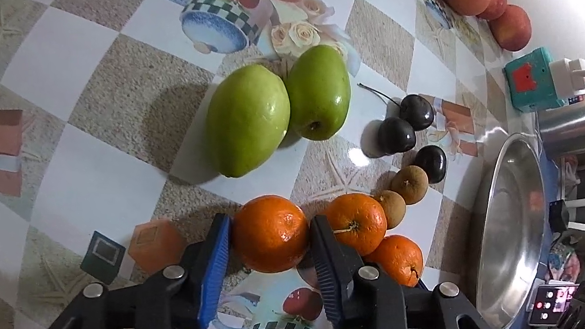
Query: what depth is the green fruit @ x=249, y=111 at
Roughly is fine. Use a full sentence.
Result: The estimated depth of the green fruit @ x=249, y=111 from the camera is 5 in.
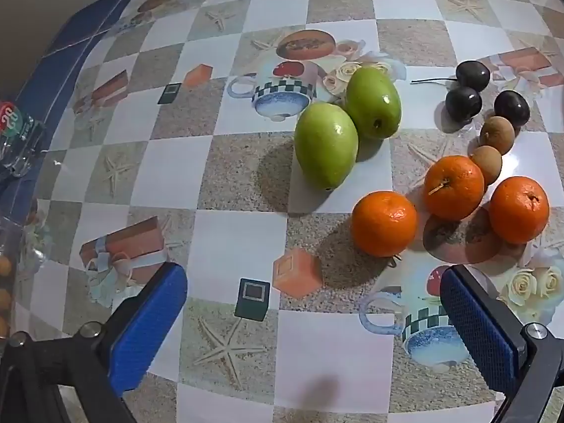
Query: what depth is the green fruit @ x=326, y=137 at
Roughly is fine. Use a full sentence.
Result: The estimated depth of the green fruit @ x=326, y=137 from the camera is 7 in.
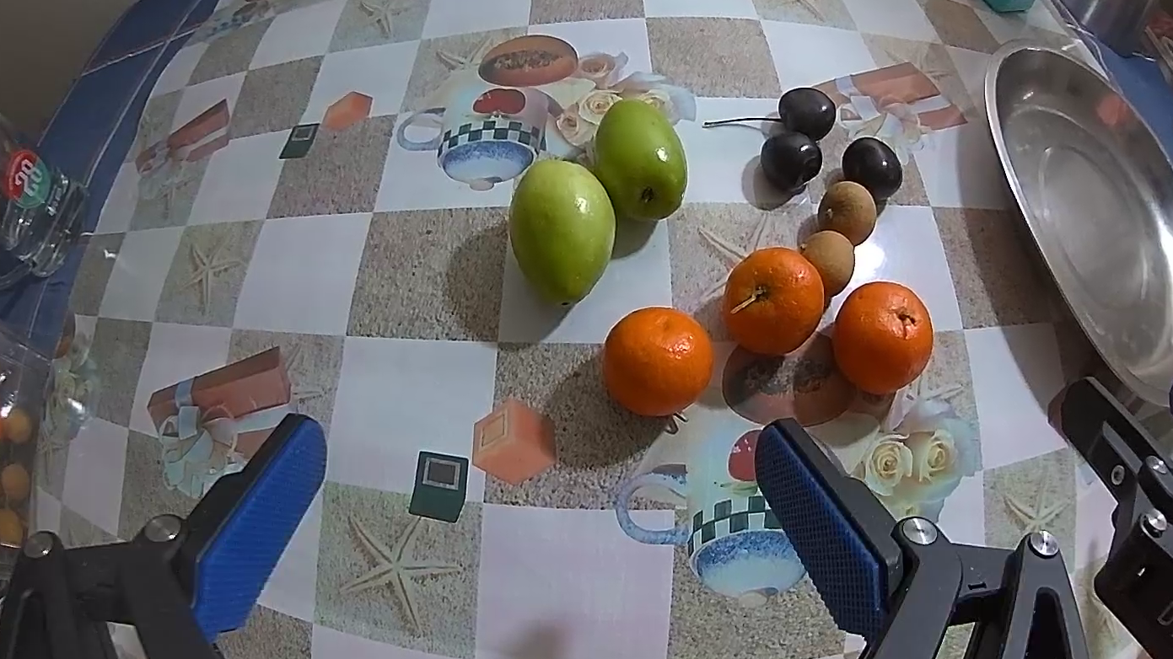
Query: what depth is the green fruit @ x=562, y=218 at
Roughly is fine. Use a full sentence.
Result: The estimated depth of the green fruit @ x=562, y=218 from the camera is 7 in.
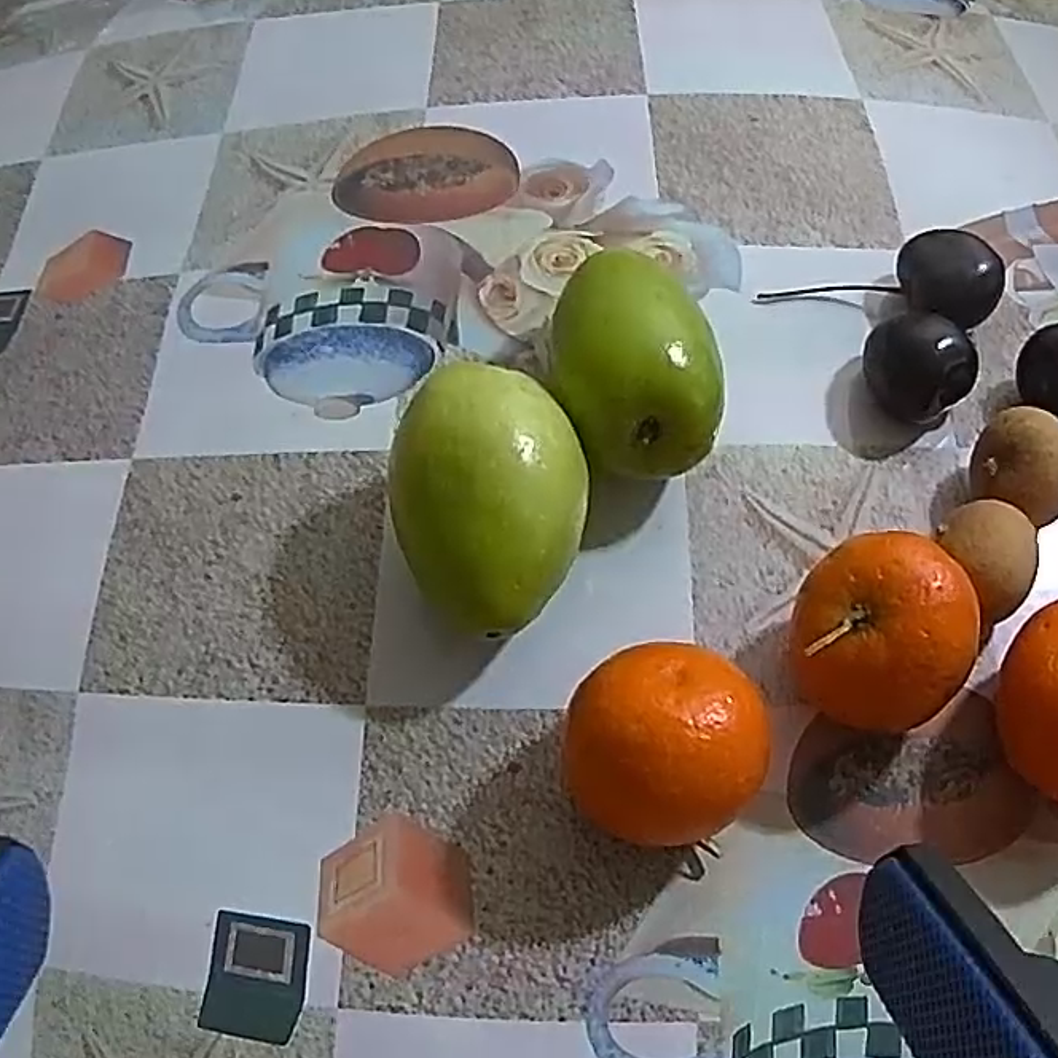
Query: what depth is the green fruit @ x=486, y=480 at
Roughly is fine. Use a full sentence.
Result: The estimated depth of the green fruit @ x=486, y=480 from the camera is 7 in.
